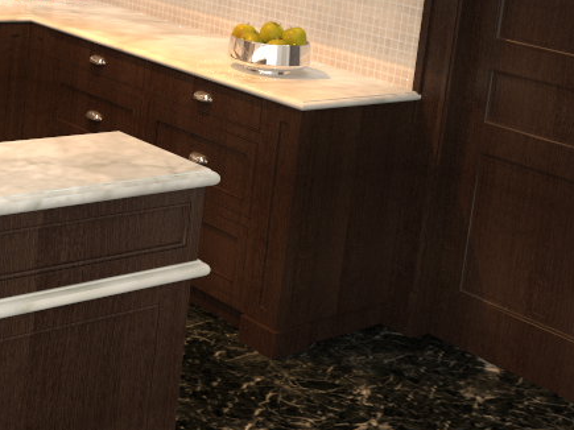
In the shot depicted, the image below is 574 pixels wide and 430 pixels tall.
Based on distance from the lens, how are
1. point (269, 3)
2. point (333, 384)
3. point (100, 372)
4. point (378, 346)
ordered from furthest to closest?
point (269, 3) > point (378, 346) > point (333, 384) > point (100, 372)

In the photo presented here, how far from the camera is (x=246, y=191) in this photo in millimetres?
4153

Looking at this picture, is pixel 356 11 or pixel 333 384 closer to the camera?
pixel 333 384

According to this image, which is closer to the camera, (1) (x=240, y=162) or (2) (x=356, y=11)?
(1) (x=240, y=162)

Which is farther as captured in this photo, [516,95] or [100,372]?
[516,95]

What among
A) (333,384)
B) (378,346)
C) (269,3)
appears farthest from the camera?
(269,3)

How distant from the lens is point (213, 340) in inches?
166

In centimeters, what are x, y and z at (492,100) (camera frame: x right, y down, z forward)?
(73, -41, 420)

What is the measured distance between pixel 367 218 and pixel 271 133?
54cm

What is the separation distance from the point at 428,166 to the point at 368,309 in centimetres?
59

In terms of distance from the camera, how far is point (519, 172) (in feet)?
13.7

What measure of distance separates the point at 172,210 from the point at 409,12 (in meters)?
2.29

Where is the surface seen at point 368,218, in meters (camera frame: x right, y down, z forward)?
(0.30, 0.01, 4.32)

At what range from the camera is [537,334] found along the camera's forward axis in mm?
4203

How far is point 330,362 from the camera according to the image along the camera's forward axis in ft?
13.7

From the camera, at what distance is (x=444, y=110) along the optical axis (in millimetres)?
4247

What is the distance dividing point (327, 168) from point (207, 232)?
56 cm

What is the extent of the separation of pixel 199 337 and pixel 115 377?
1.99 metres

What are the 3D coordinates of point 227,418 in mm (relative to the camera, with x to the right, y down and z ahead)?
(-185, 613, 3687)

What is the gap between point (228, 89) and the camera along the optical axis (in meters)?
4.15

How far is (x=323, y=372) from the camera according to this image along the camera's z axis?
13.4 feet

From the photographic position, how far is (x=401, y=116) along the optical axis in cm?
429

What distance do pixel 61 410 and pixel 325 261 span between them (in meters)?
2.12
